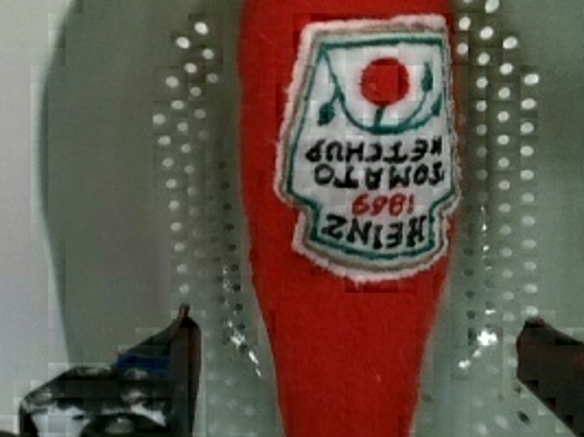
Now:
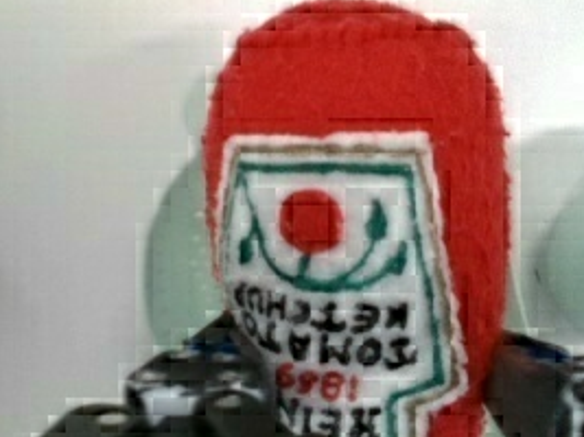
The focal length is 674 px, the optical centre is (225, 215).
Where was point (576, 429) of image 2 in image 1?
on the gripper
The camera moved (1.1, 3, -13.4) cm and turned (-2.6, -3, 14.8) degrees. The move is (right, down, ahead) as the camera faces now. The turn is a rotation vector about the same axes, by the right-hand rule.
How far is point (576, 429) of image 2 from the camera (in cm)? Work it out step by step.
In image 1: it moves with the camera, so can't triangulate
Depth by eye ≈ 11.7 cm
